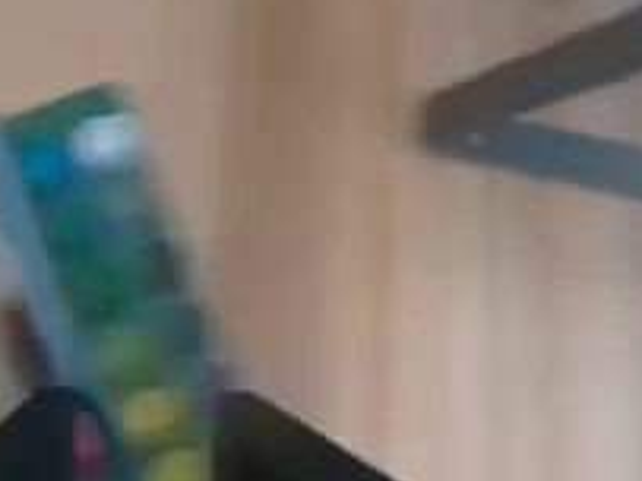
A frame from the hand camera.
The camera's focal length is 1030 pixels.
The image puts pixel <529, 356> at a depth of 30 centimeters.
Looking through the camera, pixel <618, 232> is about 33 centimeters away.
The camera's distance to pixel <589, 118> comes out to 33 centimeters.
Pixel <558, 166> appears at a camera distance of 32 centimeters.
